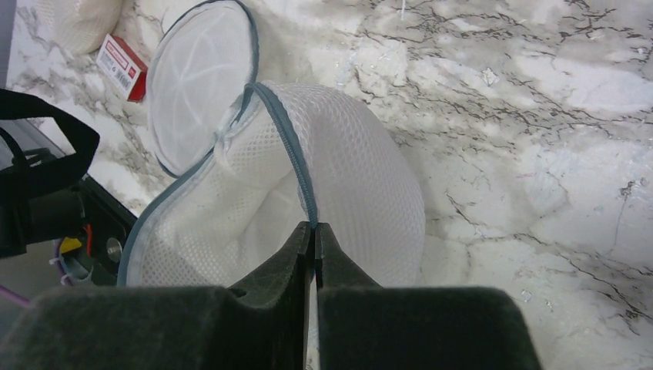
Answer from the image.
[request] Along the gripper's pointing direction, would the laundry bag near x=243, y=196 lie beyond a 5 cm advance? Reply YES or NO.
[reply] YES
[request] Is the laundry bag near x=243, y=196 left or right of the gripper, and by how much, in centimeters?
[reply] left 5.6 cm
